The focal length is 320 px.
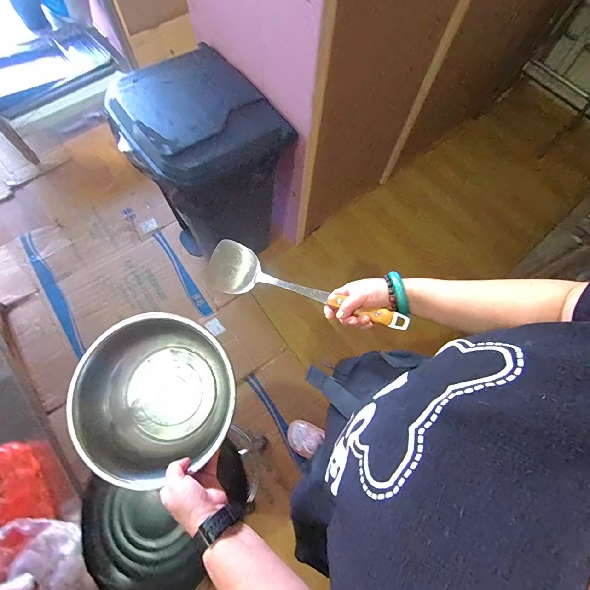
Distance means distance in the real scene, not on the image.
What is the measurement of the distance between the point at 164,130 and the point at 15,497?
3.607 ft

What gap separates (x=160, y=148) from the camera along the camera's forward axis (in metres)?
0.834

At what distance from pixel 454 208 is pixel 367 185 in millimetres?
429

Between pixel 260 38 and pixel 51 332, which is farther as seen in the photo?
pixel 51 332

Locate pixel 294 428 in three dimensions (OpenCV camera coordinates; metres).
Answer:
(-0.001, 0.500, 1.212)

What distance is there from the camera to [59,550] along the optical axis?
85.9 centimetres

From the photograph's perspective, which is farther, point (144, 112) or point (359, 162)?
point (359, 162)

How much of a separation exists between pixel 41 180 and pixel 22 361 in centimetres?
92.3

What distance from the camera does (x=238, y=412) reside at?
1.230 m

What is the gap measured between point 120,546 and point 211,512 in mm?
371

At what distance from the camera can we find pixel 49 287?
4.496 ft

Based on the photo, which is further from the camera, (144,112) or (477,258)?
(477,258)

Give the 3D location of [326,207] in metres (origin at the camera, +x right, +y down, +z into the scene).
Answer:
(0.154, -0.421, 1.558)

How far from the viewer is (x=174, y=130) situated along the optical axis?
2.778 feet

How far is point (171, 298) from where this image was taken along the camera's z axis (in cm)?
140.8

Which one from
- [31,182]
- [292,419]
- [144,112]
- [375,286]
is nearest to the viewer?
[375,286]

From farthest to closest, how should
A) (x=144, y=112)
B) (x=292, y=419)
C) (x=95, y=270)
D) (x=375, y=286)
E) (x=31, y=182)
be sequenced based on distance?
1. (x=31, y=182)
2. (x=95, y=270)
3. (x=292, y=419)
4. (x=144, y=112)
5. (x=375, y=286)

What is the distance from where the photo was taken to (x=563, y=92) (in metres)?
1.628

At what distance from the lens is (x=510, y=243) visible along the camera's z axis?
1569 millimetres

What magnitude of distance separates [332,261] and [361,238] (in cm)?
19.7

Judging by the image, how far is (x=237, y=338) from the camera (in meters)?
1.341

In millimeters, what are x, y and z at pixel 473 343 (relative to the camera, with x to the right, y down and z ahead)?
(160, 43, 289)

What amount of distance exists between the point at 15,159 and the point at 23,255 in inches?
22.78
